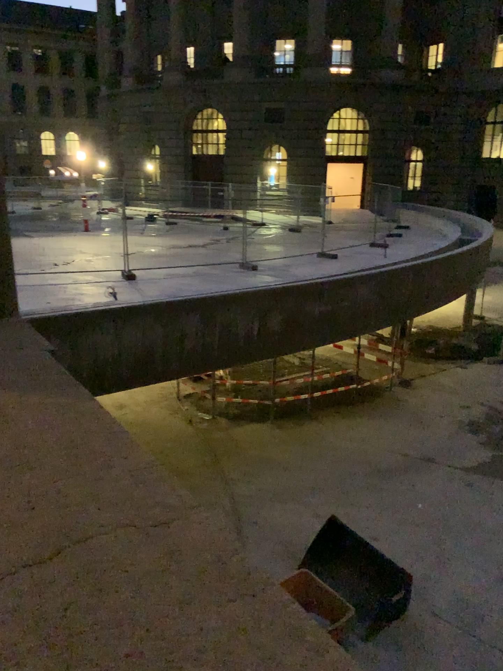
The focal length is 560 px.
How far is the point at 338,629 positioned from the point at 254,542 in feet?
0.57

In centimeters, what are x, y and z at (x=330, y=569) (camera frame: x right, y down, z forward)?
(10, 30, 70)

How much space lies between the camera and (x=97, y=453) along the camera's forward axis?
96cm

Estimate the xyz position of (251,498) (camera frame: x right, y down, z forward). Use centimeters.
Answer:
(0, 28, 91)

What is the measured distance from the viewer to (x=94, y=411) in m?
1.14

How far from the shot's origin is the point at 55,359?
1461 mm

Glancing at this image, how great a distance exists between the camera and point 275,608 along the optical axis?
0.64 meters

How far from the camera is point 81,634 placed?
0.60m

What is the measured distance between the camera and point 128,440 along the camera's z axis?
3.39 ft

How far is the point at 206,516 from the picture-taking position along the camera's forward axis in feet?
2.66

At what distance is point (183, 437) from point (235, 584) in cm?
47

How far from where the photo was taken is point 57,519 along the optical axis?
30.9 inches

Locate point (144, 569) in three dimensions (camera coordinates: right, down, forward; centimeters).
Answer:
(-13, 30, 69)

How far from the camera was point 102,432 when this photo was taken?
105 cm
